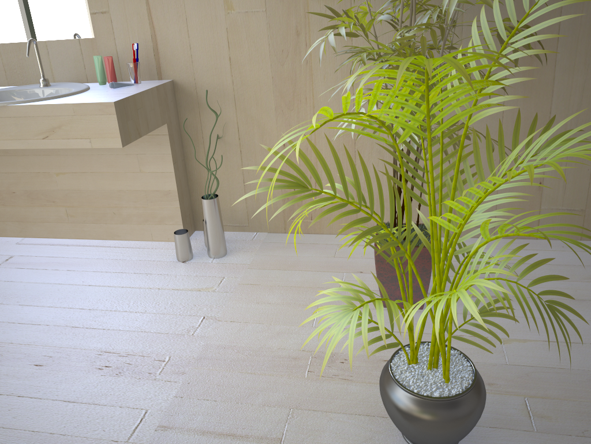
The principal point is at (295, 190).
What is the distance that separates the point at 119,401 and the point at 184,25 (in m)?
1.56

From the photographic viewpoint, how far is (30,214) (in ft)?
8.70

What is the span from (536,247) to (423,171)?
4.22ft

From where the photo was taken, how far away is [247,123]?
2.38 meters

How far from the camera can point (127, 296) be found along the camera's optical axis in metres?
2.08

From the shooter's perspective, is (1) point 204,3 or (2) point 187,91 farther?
(2) point 187,91

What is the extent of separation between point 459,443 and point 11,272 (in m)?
2.04

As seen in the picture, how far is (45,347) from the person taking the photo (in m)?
1.80

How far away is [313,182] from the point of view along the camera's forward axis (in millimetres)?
2426

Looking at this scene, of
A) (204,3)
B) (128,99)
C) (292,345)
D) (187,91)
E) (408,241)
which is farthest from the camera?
(187,91)

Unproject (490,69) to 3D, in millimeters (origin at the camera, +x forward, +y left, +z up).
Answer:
(1002, -383, 239)

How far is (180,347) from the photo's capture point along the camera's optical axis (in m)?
1.75

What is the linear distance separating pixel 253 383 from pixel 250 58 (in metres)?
1.38

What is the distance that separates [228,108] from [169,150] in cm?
34

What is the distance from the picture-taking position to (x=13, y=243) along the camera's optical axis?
8.73ft

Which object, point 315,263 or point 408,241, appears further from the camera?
point 315,263

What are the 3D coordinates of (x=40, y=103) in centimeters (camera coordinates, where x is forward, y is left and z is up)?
(197, 99, 34)

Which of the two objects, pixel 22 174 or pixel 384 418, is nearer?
pixel 384 418

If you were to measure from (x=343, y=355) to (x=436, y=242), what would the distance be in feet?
2.35

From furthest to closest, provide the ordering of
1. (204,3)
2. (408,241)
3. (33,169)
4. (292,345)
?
(33,169)
(204,3)
(292,345)
(408,241)

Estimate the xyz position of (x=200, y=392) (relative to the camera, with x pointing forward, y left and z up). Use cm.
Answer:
(154, 29, -60)

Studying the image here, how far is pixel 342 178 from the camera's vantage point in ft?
3.55

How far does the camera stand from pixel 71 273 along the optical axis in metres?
2.30
